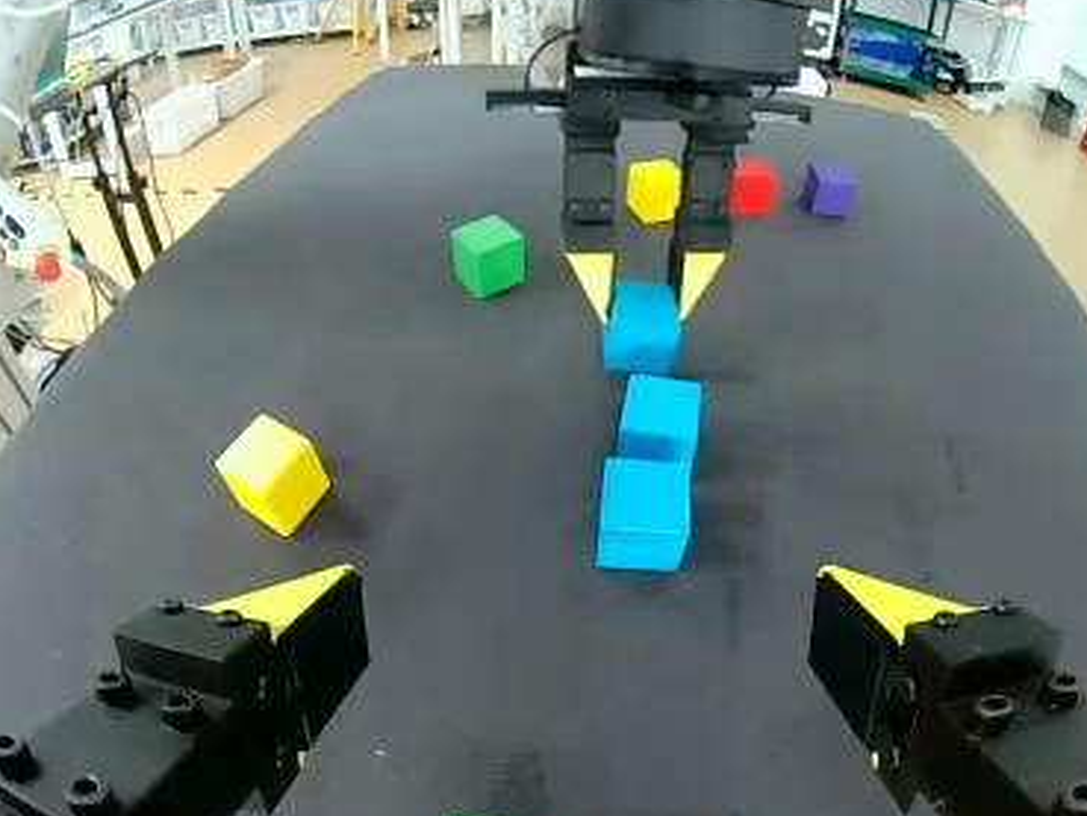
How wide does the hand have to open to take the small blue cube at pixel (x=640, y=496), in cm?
3.0 centimeters wide.
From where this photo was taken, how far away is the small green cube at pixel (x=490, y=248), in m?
I'd estimate 0.319 meters.
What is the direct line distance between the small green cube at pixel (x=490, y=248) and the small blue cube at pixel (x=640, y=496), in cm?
Just about 16.7 centimeters.
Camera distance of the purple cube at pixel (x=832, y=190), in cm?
About 42.0 centimeters from the camera.
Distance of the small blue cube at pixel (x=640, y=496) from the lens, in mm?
211 millimeters or so.
